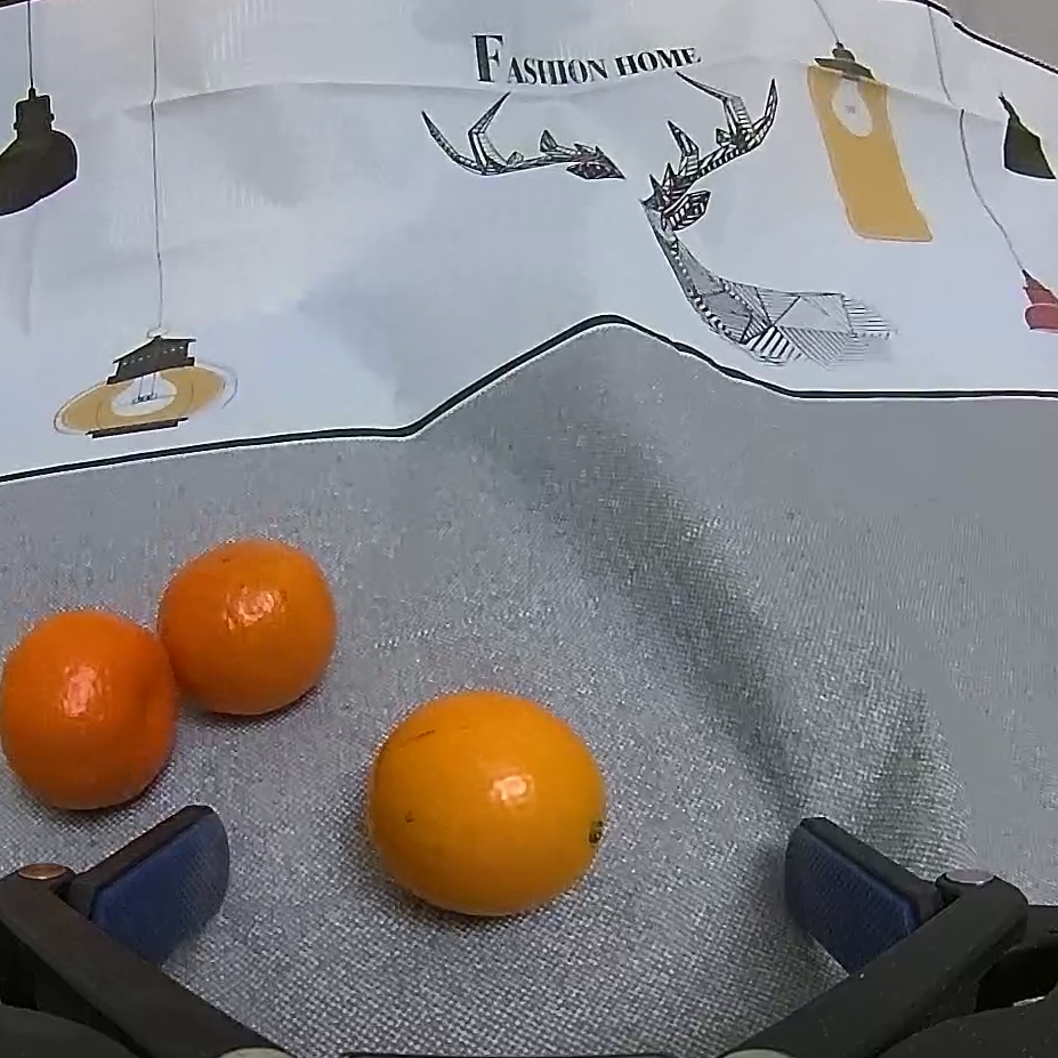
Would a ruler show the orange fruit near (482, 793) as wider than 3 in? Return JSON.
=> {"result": false}
